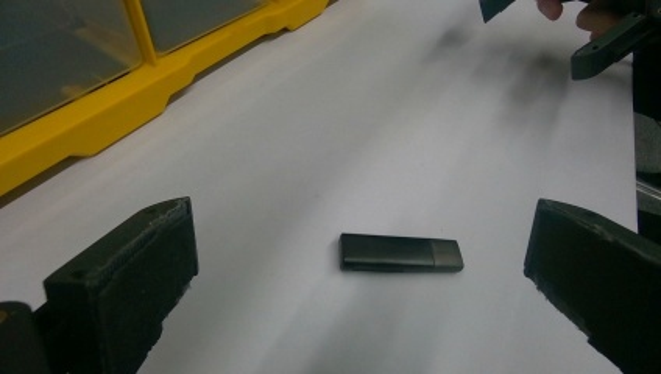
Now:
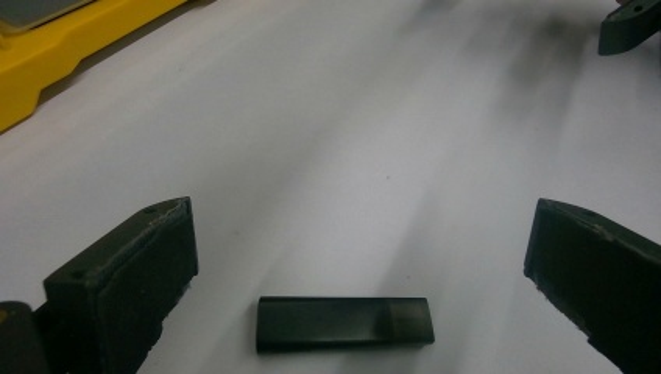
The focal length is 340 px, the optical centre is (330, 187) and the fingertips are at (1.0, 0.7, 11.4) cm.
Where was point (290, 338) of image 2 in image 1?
[365, 259]
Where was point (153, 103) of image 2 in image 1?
[245, 107]
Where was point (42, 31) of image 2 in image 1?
[177, 54]
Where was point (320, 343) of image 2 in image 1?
[385, 263]
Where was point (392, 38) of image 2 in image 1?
[417, 65]
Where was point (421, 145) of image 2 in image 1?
[444, 145]
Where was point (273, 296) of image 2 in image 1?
[351, 233]
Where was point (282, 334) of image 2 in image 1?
[359, 255]
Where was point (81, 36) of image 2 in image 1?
[200, 58]
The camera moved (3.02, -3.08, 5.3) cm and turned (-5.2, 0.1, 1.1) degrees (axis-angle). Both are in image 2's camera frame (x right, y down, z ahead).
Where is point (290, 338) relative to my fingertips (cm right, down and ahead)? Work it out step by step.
Same point in image 1: (365, 259)
Lens distortion: small
Without the rotation = (365, 259) rotated by (5.2, -0.1, -1.1) degrees = (365, 227)
Parallax in y = 227 - 338 = -111 px
Pixels from centre = 227 - 187 = 40 px
Depth = (focal length * move down - pixels from centre * move ahead) / parallax = (340 * (-3.08) - 40 * 5.3) / (-111) = (-1047.2 - 212) / (-111) = -1259.2 / (-111) = 11.3 cm
Right of the camera = (x - centre x) * depth / focal length = (290 - 330) * 11.3 / 340 = -1.3 cm
Down from the camera = (y - centre y) * depth / focal length = (338 - 187) * 11.3 / 340 = 5.0 cm
From the fingertips = (right, down, depth) - fingertips = (-1.3, 5.0, 11.3) - (1.0, 0.7, 11.4) = (-2.3, 4.3, -0.1) cm
Between the fingers? no
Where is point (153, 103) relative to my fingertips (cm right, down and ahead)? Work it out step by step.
Same point in image 1: (245, 107)
Lens distortion: small
Without the rotation = (245, 107) rotated by (5.2, -0.1, -1.1) degrees = (240, 75)
Parallax in x = 240 - 153 = 87 px
Pixels from centre = 240 - 330 = -90 px
Depth = (focal length * move right - pixels from centre * move ahead) / parallax = (340 * 3.02 - (-90) * 5.3) / 87 = (1026.8 - (-477)) / 87 = 1503.8 / 87 = 17.3 cm
Right of the camera = (x - centre x) * depth / focal length = (153 - 330) * 17.3 / 340 = -9.0 cm
Down from the camera = (y - centre y) * depth / focal length = (103 - 187) * 17.3 / 340 = -4.3 cm
From the fingertips = (right, down, depth) - fingertips = (-9.0, -4.3, 17.3) - (1.0, 0.7, 11.4) = (-10.0, -5.0, 5.9) cm
Between the fingers? no
